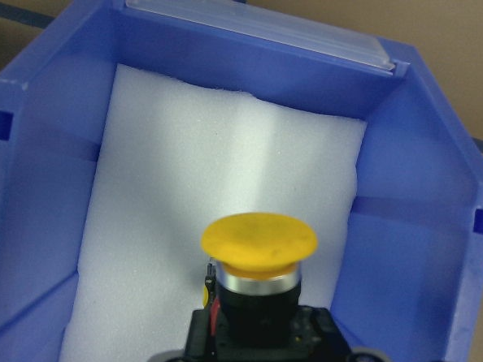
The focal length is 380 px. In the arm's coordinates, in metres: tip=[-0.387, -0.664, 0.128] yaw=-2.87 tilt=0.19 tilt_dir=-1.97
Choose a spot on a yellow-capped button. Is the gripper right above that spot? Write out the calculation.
Yellow-capped button: at (252, 243)
Where the gripper would land: (259, 330)
Offset right in the picture ≈ -0.006 m
Offset up in the picture ≈ 0.039 m
Picture right, in the arm's axes = (cos(yaw), sin(yaw)) = (cos(-2.87), sin(-2.87)) = (-0.963, -0.268)
Picture up, in the arm's axes = (-sin(yaw), cos(yaw)) = (0.268, -0.963)
Move = offset right × picture right + offset up × picture up = -0.006 × (-0.963, -0.268) + 0.039 × (0.268, -0.963) = (0.016, -0.036) m
Goal = tip + move = (-0.387, -0.664) + (0.016, -0.036) = (-0.371, -0.700) m
Length of the move = √(0.016² + (-0.036)²) = 0.039 m
Lined up (within 0.02 m)? 0.039 ≥ 0.02, so no
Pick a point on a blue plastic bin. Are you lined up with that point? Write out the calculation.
Blue plastic bin: at (406, 300)
Where the gripper would land: (259, 330)
Offset right in the picture ≈ 0.079 m
Offset up in the picture ≈ 0.004 m
Picture right, in the arm's axes = (cos(yaw), sin(yaw)) = (cos(-2.87), sin(-2.87)) = (-0.963, -0.268)
Picture up, in the arm's axes = (-sin(yaw), cos(yaw)) = (0.268, -0.963)
Move = offset right × picture right + offset up × picture up = 0.079 × (-0.963, -0.268) + 0.004 × (0.268, -0.963) = (-0.075, -0.025) m
Goal = tip + move = (-0.387, -0.664) + (-0.075, -0.025) = (-0.462, -0.689) m
Length of the move = √((-0.075)² + (-0.025)²) = 0.079 m
Lined up (within 0.02 m)? 0.079 ≥ 0.02, so no
